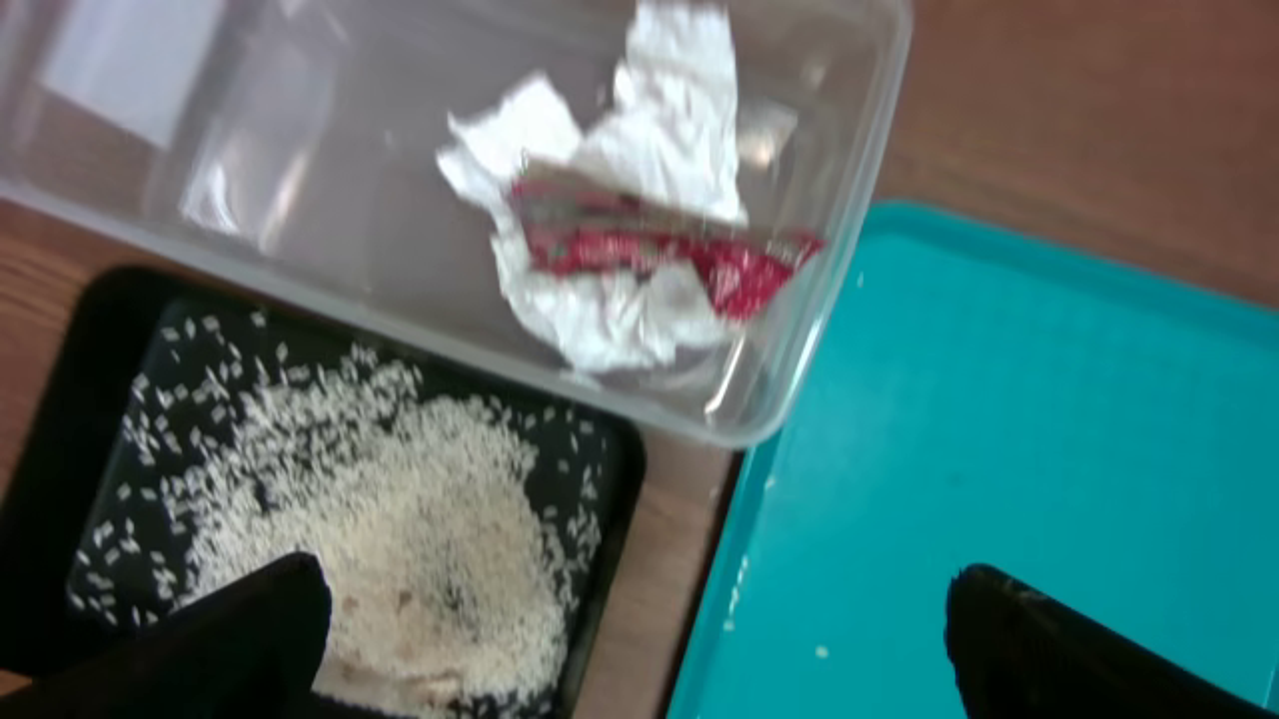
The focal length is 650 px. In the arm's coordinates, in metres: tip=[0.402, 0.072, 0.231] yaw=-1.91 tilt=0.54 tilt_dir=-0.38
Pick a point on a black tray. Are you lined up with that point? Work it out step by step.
Black tray: at (76, 462)
Going straight down, the gripper lands at: (627, 468)
Error right in the picture ≈ -0.274 m
Error up in the picture ≈ 0.000 m
Picture right, in the arm's axes = (cos(yaw), sin(yaw)) = (cos(-1.91), sin(-1.91)) = (-0.333, -0.943)
Picture up, in the arm's axes = (-sin(yaw), cos(yaw)) = (0.943, -0.333)
Move = error right × picture right + error up × picture up = -0.274 × (-0.333, -0.943) + 0.000 × (0.943, -0.333) = (0.091, 0.258) m
Goal = tip + move = (0.402, 0.072) + (0.091, 0.258) = (0.493, 0.330) m
Length of the move = √(0.091² + 0.258²) = 0.274 m
Lined up (within 0.02 m)? 0.274 ≥ 0.02, so no
